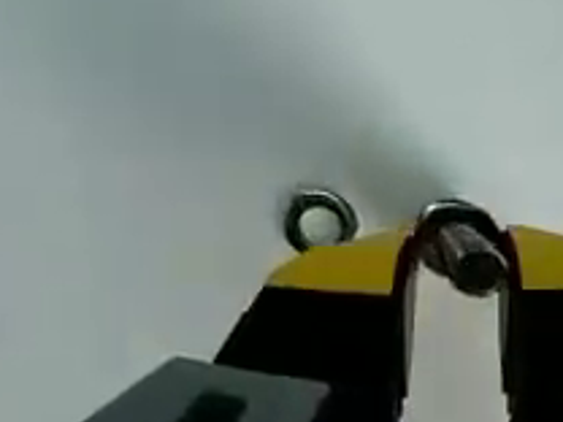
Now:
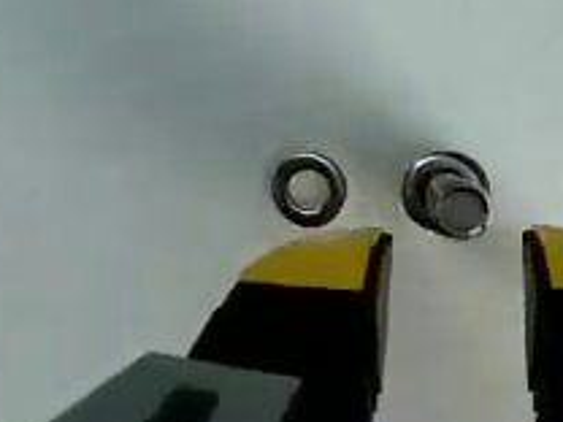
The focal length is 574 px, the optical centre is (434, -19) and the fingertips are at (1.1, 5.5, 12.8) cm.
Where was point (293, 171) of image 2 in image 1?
[304, 207]
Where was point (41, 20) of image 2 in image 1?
[56, 37]
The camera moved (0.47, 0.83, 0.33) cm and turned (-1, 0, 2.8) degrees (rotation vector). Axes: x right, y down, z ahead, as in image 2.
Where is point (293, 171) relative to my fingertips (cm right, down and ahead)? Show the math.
In image 1: (304, 207)
Lens distortion: too large to triangulate
Estimated depth ≈ 13.7 cm
Right of the camera ≈ -3.6 cm
Down from the camera ≈ 4.9 cm
Offset = (right, down, depth) - fingertips = (-3.6, 4.9, 13.7) - (1.1, 5.5, 12.8) = (-4.7, -0.6, 0.9) cm
Between the fingers? maybe
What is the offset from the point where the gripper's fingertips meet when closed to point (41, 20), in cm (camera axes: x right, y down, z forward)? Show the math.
In image 1: (56, 37)
Lens distortion: too large to triangulate
Estimated depth ≈ 14.7 cm
Right of the camera ≈ -12.2 cm
Down from the camera ≈ 1.2 cm
Offset = (right, down, depth) - fingertips = (-12.2, 1.2, 14.7) - (1.1, 5.5, 12.8) = (-13.3, -4.3, 1.9) cm
Between the fingers? no
